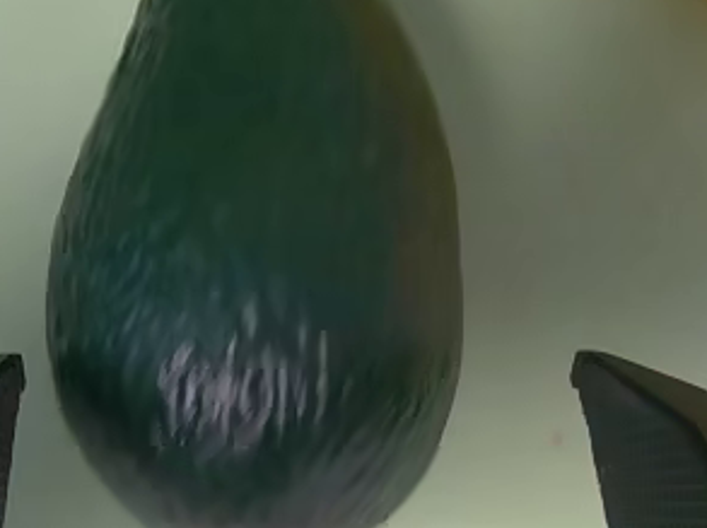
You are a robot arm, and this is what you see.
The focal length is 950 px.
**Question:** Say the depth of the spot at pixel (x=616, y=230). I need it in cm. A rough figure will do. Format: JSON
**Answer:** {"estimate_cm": 18}

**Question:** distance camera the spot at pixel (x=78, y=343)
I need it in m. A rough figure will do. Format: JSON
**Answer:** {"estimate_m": 0.12}

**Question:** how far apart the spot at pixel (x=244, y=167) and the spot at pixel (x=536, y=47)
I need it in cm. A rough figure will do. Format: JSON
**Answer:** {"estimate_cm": 8}

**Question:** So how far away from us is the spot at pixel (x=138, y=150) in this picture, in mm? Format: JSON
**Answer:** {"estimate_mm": 120}

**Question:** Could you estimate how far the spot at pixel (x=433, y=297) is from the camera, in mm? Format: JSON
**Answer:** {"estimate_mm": 125}

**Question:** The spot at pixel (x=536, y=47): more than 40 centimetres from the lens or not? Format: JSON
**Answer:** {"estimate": false}

